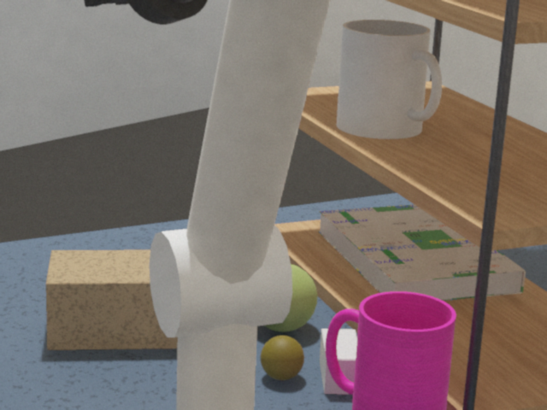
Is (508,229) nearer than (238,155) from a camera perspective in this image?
No

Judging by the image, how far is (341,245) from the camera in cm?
130.9

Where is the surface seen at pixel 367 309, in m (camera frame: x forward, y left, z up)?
(0.953, -0.076, -0.086)

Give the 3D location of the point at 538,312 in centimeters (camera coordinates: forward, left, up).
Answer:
(118.1, -26.8, -10.9)

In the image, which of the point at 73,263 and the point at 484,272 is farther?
the point at 73,263

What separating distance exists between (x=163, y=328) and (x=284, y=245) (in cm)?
9.6

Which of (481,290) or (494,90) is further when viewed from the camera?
(494,90)

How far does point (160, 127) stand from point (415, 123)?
4038 millimetres

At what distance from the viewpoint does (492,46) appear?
4995mm

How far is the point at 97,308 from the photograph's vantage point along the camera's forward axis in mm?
1080

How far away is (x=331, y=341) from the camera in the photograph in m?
0.984

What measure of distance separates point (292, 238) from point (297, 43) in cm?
74.1

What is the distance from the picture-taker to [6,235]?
12.549ft

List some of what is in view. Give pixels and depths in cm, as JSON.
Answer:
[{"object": "ball", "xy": [282, 358], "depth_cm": 103.1}, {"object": "book", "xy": [414, 253], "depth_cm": 125.0}]

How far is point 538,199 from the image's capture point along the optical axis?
0.998 m

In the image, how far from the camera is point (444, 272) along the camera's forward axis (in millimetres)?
1201

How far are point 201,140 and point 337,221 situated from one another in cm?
368.0

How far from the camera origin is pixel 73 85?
4900 millimetres
